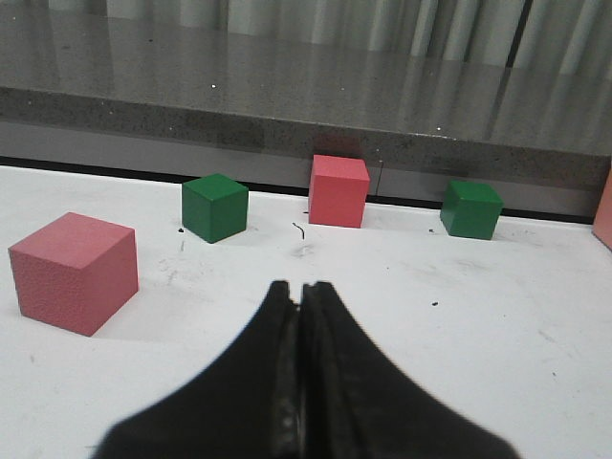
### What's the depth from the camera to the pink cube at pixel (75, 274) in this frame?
31.3 cm.

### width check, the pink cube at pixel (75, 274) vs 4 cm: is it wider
yes

